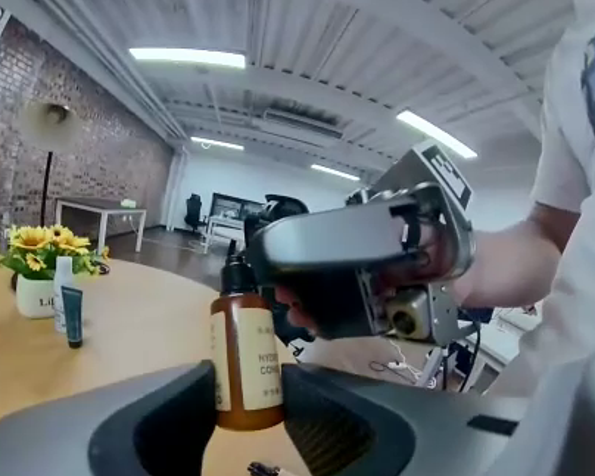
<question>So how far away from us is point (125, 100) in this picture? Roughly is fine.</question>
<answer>~9ft.</answer>
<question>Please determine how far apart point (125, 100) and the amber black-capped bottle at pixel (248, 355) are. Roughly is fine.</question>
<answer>~14ft.</answer>
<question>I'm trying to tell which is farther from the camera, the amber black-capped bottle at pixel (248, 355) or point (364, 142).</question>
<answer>Point (364, 142).</answer>
